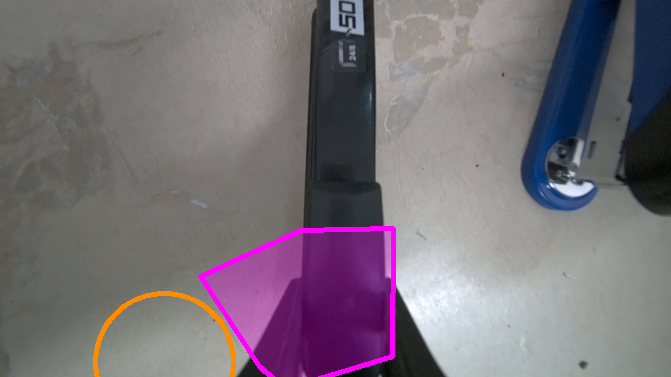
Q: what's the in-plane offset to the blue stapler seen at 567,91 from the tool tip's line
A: 12.0 cm to the right, 5.7 cm up
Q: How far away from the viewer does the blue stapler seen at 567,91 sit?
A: 12.8 cm
